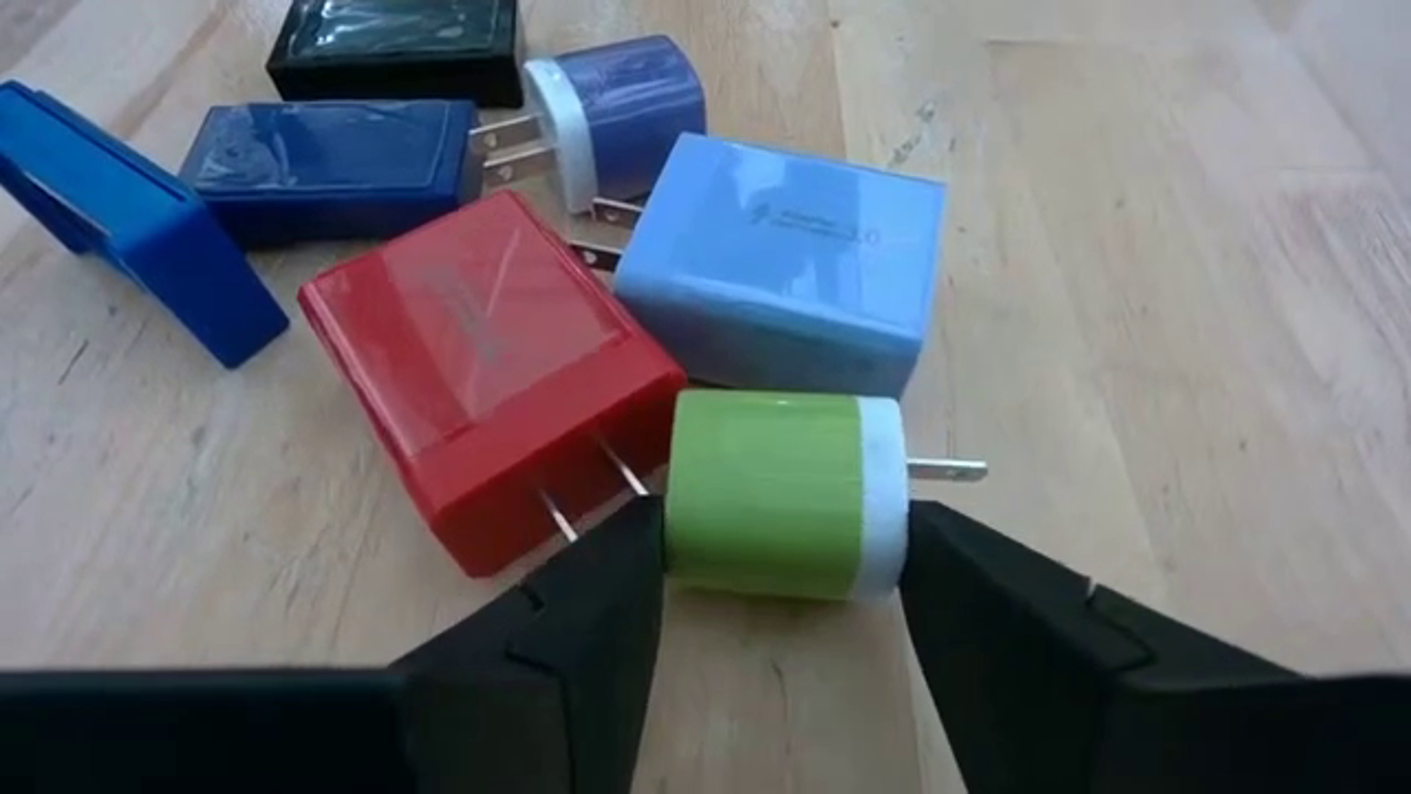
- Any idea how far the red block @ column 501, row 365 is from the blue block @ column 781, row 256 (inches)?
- 2.0 inches
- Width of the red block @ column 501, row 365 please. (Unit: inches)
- 1.7 inches
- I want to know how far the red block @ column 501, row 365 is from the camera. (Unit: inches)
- 4.4 inches
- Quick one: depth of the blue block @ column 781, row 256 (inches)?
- 5.0 inches
